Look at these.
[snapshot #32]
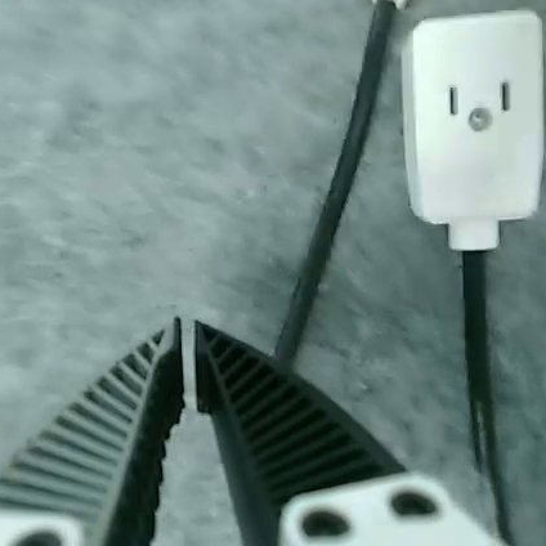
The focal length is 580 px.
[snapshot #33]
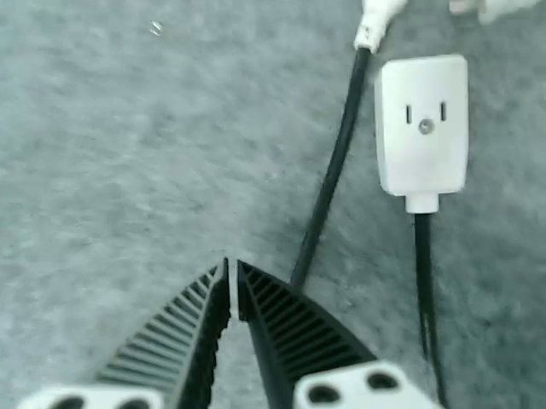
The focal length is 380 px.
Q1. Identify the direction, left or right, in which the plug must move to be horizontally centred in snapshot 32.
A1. Left

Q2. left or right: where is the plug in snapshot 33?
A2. Right

